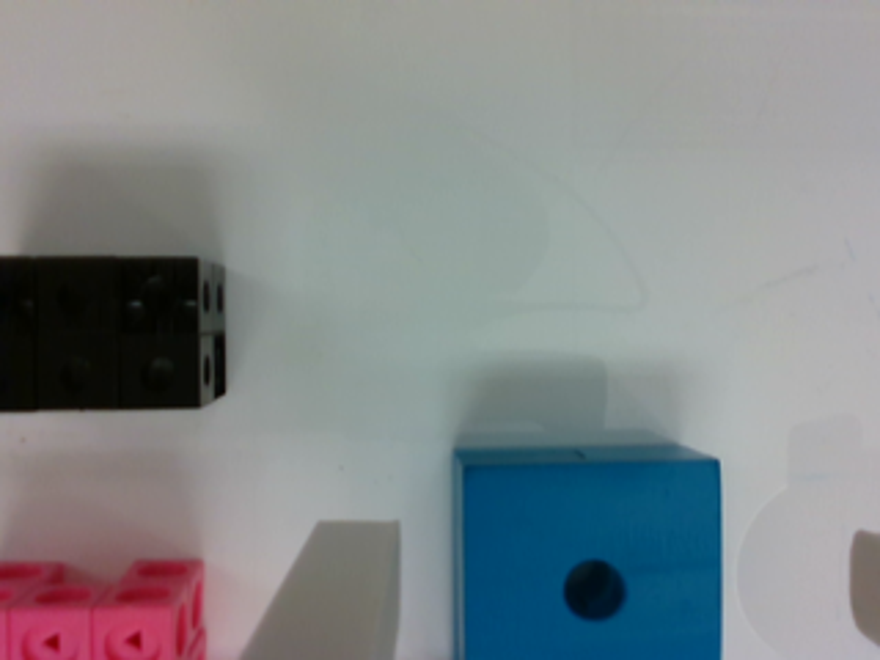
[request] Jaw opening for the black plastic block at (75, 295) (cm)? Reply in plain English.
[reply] To fit around the black plastic block at (75, 295), the fingers should spread 1.9 cm.
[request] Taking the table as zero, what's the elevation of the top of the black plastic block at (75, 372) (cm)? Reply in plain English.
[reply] The top of the black plastic block at (75, 372) is 3.6 cm above the table.
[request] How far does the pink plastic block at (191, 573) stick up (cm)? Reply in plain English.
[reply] The pink plastic block at (191, 573) rises 1.8 cm from the table.
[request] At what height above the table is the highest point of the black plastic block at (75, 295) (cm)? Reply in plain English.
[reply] The top of the black plastic block at (75, 295) is 3.6 cm above the table.
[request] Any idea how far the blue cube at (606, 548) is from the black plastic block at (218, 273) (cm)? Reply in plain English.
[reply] The segment joining the blue cube at (606, 548) and the black plastic block at (218, 273) has a length of 13.0 cm.
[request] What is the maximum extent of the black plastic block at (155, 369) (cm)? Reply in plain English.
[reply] Measured end to end, the black plastic block at (155, 369) is approximately 2.4 cm.
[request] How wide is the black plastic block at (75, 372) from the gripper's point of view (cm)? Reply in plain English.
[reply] The black plastic block at (75, 372) is approximately 1.8 cm in width.
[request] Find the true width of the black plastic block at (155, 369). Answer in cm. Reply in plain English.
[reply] In reality, the black plastic block at (155, 369) is 1.7 cm wide.
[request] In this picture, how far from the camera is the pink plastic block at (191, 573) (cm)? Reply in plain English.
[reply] Relative to the camera, the pink plastic block at (191, 573) sits at a depth of 23.4 cm.
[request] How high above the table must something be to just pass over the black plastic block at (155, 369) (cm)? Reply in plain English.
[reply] The top of the black plastic block at (155, 369) is 3.6 cm above the table.
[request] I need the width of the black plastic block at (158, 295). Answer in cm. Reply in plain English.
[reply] In reality, the black plastic block at (158, 295) is 2.2 cm wide.
